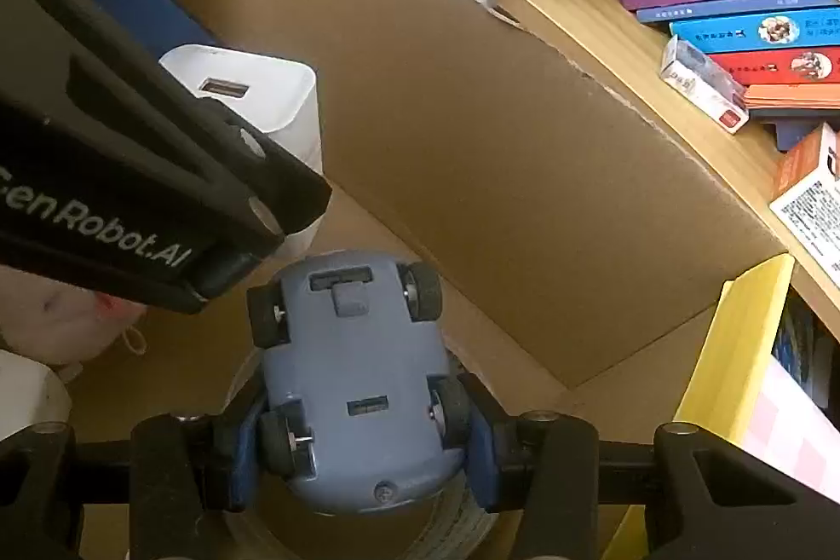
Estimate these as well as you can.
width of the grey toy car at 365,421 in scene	3.7 centimetres.
